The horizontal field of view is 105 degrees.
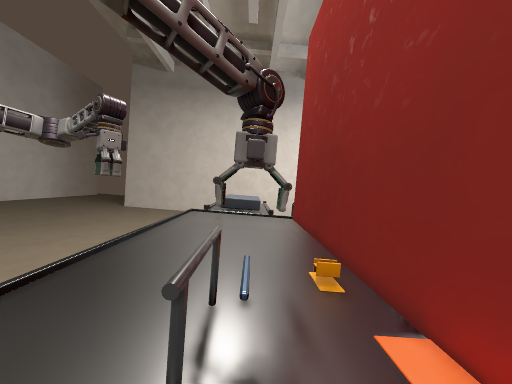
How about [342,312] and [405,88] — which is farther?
[405,88]

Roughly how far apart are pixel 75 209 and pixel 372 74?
670.7 centimetres

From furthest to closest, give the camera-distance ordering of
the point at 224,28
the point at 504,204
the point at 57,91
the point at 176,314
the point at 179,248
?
the point at 57,91 > the point at 179,248 > the point at 224,28 > the point at 504,204 > the point at 176,314

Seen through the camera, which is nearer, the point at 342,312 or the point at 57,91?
the point at 342,312

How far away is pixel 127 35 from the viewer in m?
4.761

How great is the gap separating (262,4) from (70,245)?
17.268 feet

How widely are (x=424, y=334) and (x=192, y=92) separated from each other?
697.3 cm

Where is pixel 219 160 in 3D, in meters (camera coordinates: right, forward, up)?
(-1.136, 6.147, 0.980)

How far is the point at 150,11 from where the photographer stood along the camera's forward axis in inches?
10.20

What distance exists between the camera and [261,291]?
14.35 inches

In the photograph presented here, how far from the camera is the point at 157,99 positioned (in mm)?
6041

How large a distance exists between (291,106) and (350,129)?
6.143 metres

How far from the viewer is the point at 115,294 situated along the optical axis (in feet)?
1.047

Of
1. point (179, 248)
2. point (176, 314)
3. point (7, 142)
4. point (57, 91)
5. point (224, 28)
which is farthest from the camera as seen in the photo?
point (57, 91)

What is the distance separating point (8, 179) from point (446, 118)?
8.793 metres

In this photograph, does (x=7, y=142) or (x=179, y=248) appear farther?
(x=7, y=142)

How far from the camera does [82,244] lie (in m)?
2.704

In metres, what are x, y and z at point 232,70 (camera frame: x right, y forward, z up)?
(-0.038, 0.319, 0.196)

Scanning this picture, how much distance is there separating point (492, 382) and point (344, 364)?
5.66 inches

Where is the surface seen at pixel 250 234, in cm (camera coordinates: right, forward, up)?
(-2.1, 76.9, -16.5)

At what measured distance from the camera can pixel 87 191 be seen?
26.599ft

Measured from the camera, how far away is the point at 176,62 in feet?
19.709

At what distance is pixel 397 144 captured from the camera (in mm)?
367
